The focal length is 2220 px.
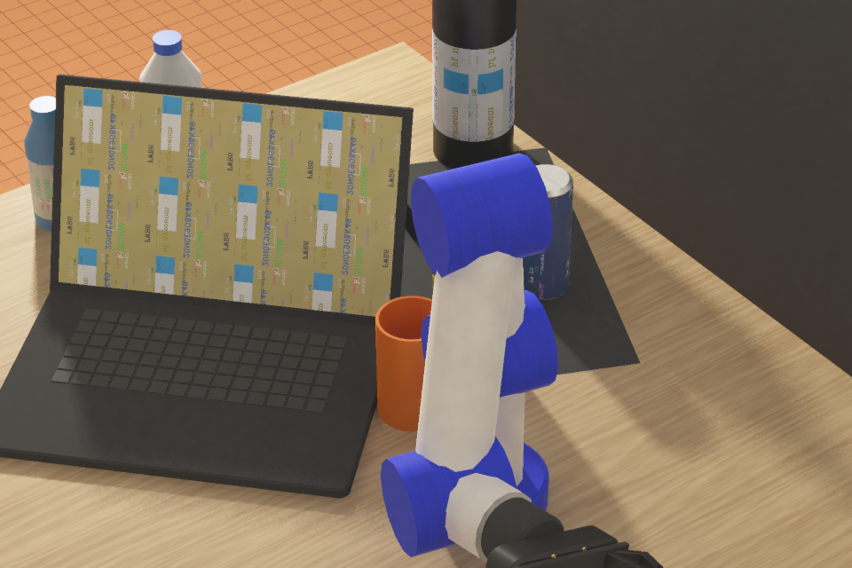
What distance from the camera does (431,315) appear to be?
181.6cm

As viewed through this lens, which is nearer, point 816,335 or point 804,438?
point 804,438

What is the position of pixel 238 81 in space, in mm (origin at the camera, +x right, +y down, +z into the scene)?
(-342, -369, 4036)

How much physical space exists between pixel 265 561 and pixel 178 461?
0.144m

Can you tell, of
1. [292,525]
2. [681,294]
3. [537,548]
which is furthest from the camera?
[681,294]

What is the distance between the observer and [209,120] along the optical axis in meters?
2.147

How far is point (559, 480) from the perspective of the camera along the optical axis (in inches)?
79.05

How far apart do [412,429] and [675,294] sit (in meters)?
0.333

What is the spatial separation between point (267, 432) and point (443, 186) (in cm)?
37.8

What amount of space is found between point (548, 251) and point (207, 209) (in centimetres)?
33.6

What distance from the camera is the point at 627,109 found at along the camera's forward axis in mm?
2582

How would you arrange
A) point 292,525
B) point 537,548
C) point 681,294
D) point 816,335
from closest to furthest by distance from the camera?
1. point 537,548
2. point 292,525
3. point 681,294
4. point 816,335

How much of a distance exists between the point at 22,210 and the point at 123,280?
0.672 feet

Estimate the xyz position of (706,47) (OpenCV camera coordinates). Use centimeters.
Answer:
(30.5, -25.7, 241.2)

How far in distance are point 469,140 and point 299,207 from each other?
11.16 inches

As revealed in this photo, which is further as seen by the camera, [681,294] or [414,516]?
[681,294]

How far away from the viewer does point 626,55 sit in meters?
2.544

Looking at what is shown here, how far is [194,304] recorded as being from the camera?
219.1cm

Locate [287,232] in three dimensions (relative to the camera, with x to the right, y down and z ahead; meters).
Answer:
(-0.134, -0.051, 2.158)

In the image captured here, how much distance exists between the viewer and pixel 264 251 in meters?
2.167

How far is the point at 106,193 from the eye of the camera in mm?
2181

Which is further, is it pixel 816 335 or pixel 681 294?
pixel 816 335

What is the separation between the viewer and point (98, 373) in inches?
83.11
